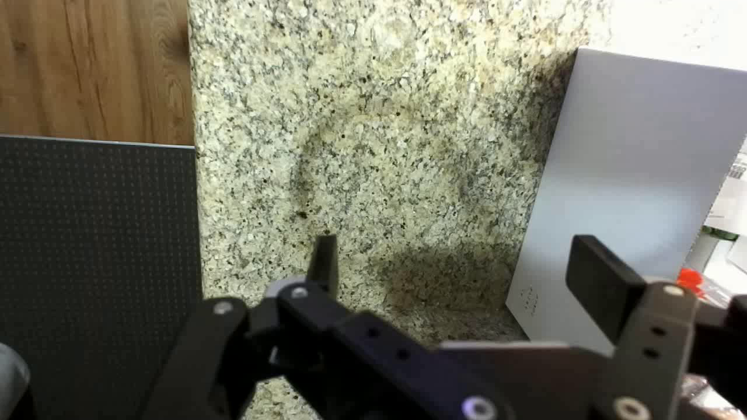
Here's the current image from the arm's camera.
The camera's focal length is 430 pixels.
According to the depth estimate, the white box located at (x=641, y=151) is 0.422 m from the camera.
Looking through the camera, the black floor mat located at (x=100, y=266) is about 1.464 m away.
